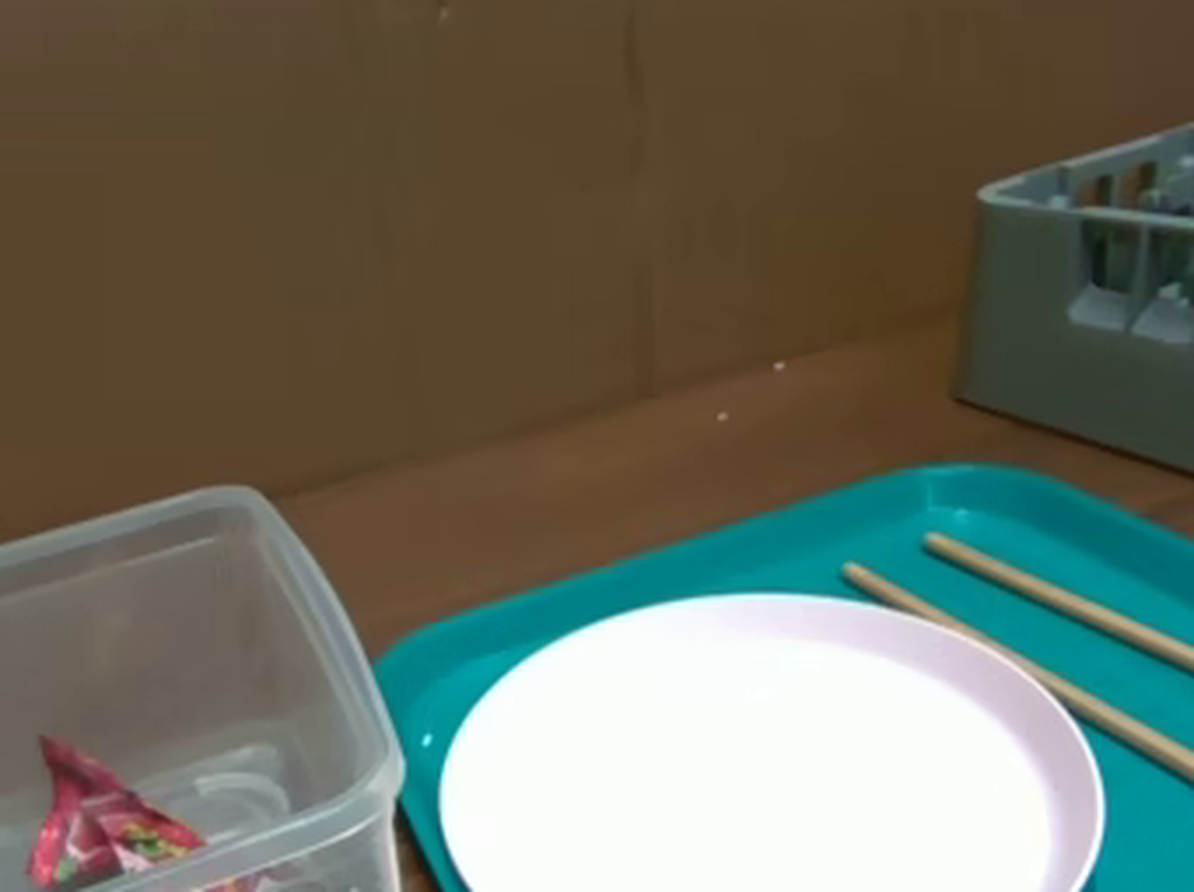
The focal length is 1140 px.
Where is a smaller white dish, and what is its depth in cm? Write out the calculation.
Location: (775, 809)
Opposite edges: (442, 816), (1101, 816)
Size in the image = 1101 − 442 = 659 px
Actual size ≈ 18.0 cm
Depth = focal length × actual size / size in the image = 1140 × 18.0 / 659 = 31.1 cm
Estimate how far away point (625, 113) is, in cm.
59.1
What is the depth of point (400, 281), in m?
0.59
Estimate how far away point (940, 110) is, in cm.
64.4
